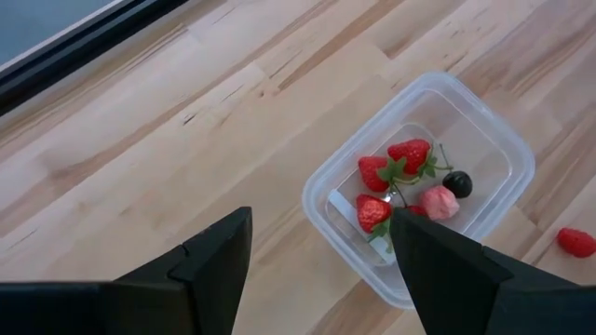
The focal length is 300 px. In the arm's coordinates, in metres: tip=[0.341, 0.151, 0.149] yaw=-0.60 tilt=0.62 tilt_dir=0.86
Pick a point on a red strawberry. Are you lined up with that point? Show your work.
Red strawberry: at (373, 208)
Where the gripper would land if it went straight down: (298, 241)
Gap right in the image ~ 0.060 m
Gap up in the image ~ 0.025 m
Image right, in the arm's axes = (cos(yaw), sin(yaw)) = (cos(-0.60), sin(-0.60)) = (0.825, -0.565)
Image up, in the arm's axes = (-sin(yaw), cos(yaw)) = (0.565, 0.825)
Move = gap right * image right + gap up * image up = 0.060 * (0.825, -0.565) + 0.025 * (0.565, 0.825) = (0.064, -0.013) m
New position = tip + move = (0.341, 0.151) + (0.064, -0.013) = (0.405, 0.138) m
Length of the move = sqrt(0.064**2 + (-0.013)**2) = 0.065 m
Lined up (within 0.02 m)? 0.065 >= 0.02, so no
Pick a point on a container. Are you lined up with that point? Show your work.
Container: at (438, 113)
Where the gripper would land if it went straight down: (298, 241)
Gap right in the image ~ 0.142 m
Gap up in the image ~ 0.127 m
Image right, in the arm's axes = (cos(yaw), sin(yaw)) = (cos(-0.60), sin(-0.60)) = (0.825, -0.565)
Image up, in the arm's axes = (-sin(yaw), cos(yaw)) = (0.565, 0.825)
Move = gap right * image right + gap up * image up = 0.142 * (0.825, -0.565) + 0.127 * (0.565, 0.825) = (0.189, 0.025) m
New position = tip + move = (0.341, 0.151) + (0.189, 0.025) = (0.530, 0.176) m
Length of the move = sqrt(0.189**2 + 0.025**2) = 0.191 m
Lined up (within 0.02 m)? 0.191 >= 0.02, so no
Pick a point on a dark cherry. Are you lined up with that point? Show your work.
Dark cherry: at (456, 180)
Where the gripper would land if it went straight down: (298, 241)
Gap right in the image ~ 0.140 m
Gap up in the image ~ 0.052 m
Image right, in the arm's axes = (cos(yaw), sin(yaw)) = (cos(-0.60), sin(-0.60)) = (0.825, -0.565)
Image up, in the arm's axes = (-sin(yaw), cos(yaw)) = (0.565, 0.825)
Move = gap right * image right + gap up * image up = 0.140 * (0.825, -0.565) + 0.052 * (0.565, 0.825) = (0.145, -0.036) m
New position = tip + move = (0.341, 0.151) + (0.145, -0.036) = (0.486, 0.115) m
Length of the move = sqrt(0.145**2 + (-0.036)**2) = 0.149 m
Lined up (within 0.02 m)? 0.149 >= 0.02, so no
